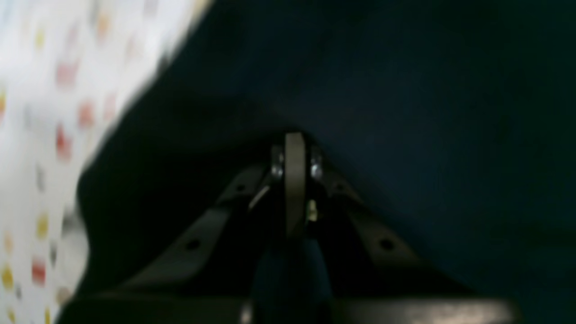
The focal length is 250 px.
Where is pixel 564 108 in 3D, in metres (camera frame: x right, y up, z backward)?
(0.133, 0.028, -0.117)

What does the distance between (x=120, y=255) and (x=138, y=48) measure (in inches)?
4.53

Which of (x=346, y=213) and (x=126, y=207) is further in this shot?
(x=126, y=207)

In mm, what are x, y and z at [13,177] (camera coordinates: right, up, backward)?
(-163, -7, -139)

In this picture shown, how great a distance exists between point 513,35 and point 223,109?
0.504 feet

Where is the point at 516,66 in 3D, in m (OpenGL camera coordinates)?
(0.113, 0.050, -0.122)

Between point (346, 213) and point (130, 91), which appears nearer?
point (346, 213)

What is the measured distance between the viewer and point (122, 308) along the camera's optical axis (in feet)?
0.123

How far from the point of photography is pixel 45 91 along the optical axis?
14.2 cm

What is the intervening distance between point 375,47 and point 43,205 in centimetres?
20.5

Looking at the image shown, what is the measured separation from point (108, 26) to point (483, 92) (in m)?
0.214

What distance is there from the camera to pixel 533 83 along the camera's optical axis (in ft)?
0.393

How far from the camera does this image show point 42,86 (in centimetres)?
14.3

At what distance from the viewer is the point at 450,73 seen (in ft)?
0.419

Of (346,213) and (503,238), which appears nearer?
(346,213)

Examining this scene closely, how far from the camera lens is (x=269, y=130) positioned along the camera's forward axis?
0.128 m

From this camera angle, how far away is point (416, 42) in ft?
0.427

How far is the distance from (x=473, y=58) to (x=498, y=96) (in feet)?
0.077

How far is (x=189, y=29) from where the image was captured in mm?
139

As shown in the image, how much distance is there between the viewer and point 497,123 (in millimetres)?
123

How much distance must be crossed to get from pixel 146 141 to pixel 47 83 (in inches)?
3.17
